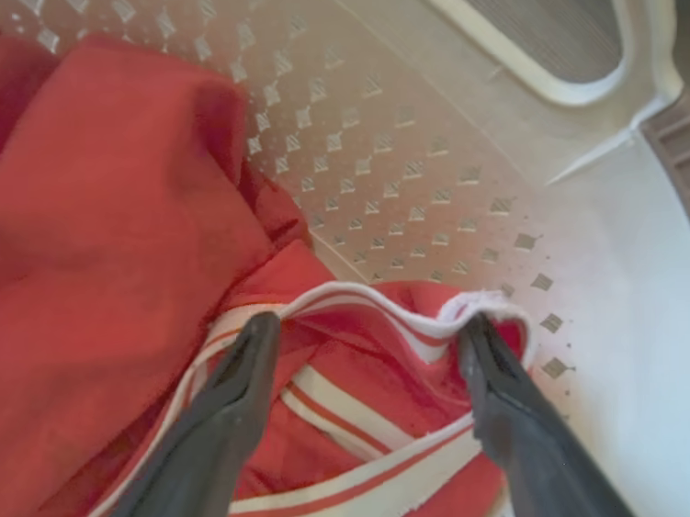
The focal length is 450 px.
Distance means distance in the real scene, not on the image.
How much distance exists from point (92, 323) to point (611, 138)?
12.9cm

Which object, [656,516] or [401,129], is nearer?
[656,516]

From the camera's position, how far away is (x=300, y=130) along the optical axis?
0.150m

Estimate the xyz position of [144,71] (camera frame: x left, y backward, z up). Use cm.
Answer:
(5.3, -12.5, 5.0)

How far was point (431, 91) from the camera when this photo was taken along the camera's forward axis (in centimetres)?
11.0

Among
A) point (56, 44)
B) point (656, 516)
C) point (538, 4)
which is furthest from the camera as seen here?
point (538, 4)

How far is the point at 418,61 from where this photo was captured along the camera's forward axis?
10.6cm

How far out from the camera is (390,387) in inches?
5.16

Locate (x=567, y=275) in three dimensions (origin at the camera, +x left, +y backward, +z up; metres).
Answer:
(-0.060, -0.117, -0.004)

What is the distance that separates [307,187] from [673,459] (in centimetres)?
14.0

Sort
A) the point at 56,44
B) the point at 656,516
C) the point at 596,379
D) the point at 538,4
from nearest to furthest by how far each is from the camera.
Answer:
1. the point at 656,516
2. the point at 596,379
3. the point at 56,44
4. the point at 538,4

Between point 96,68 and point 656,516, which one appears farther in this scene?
point 96,68

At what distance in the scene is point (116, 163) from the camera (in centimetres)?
11.3

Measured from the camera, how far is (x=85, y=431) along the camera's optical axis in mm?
118

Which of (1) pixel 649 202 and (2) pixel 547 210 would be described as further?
(2) pixel 547 210

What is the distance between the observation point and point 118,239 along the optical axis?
11.3 centimetres

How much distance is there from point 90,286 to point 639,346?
13.4 cm

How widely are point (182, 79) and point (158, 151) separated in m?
0.023

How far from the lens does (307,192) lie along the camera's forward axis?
177 mm

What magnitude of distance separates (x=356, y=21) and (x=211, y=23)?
4.5 cm

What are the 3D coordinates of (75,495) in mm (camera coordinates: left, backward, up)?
(76, -129, -67)

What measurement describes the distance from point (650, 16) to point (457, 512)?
0.128 m

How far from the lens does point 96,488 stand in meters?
0.130
